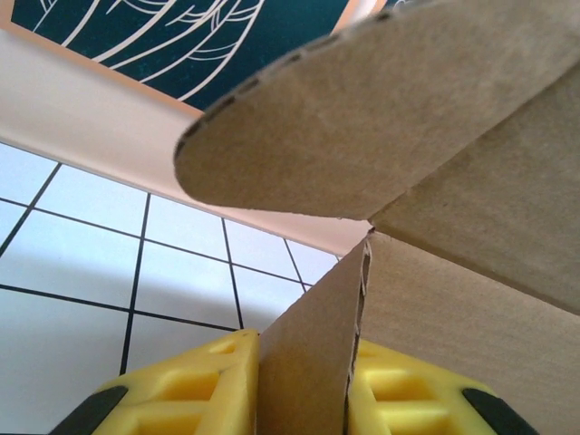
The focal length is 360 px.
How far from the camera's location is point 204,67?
42.5 cm

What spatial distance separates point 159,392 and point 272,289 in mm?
350

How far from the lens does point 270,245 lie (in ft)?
1.629

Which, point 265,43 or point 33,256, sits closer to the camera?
point 33,256

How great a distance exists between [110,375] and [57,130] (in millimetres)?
319

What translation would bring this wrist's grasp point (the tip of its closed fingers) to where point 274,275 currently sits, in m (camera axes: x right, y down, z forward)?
(-0.019, 0.034, 0.345)

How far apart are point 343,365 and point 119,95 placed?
444 mm

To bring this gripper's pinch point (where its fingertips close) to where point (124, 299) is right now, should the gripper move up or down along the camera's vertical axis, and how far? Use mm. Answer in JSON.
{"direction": "down", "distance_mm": 31}

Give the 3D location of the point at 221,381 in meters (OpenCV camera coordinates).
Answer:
(-0.013, 0.031, 0.068)

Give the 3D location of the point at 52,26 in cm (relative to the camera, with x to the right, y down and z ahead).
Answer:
(-24.6, -20.0, 36.9)

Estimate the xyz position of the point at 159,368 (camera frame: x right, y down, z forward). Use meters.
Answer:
(-0.026, 0.030, 0.072)

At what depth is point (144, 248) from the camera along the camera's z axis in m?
0.356

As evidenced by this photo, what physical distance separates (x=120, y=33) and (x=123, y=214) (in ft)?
0.646

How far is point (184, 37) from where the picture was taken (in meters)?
0.404

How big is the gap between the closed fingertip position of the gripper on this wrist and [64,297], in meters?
0.240

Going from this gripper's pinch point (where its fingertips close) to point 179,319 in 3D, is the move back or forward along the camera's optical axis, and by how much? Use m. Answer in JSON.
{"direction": "forward", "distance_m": 0.210}

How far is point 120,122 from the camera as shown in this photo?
1.418 ft

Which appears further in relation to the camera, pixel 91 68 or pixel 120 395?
pixel 91 68

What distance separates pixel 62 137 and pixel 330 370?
0.469 metres

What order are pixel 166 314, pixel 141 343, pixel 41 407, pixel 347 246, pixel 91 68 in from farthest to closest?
1. pixel 347 246
2. pixel 91 68
3. pixel 166 314
4. pixel 141 343
5. pixel 41 407

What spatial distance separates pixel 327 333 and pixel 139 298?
0.268 m

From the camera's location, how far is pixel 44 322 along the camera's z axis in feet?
0.792

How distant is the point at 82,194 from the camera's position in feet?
1.231

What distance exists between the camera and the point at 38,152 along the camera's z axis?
1.322 feet

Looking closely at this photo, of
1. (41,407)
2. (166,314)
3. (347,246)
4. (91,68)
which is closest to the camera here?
(41,407)

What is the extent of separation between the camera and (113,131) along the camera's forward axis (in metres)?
0.436

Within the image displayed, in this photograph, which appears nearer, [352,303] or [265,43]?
[352,303]
